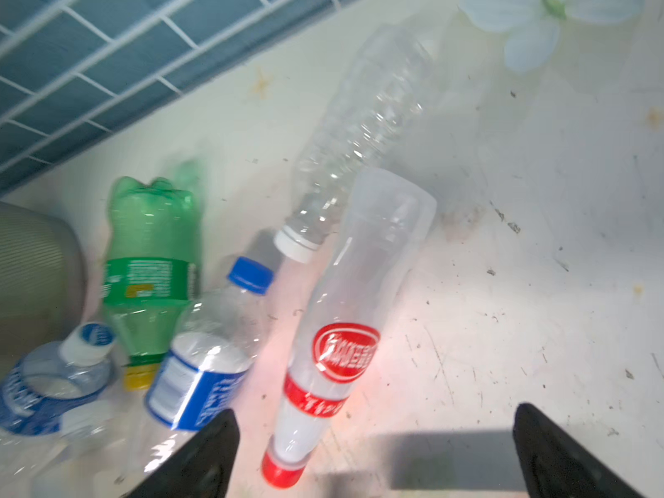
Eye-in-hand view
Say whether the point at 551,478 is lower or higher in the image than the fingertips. In the image, the point at 551,478 appears lower than the fingertips.
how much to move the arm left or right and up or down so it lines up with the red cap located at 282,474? 5.9 centimetres to the left and 11.5 centimetres down.
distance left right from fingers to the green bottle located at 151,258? Approximately 17.3 centimetres to the left.
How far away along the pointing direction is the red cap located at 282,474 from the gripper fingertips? About 4.6 centimetres along the axis.
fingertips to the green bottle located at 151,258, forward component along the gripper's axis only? Roughly 13.8 centimetres ahead of the tips.
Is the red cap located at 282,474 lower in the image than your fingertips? Yes.
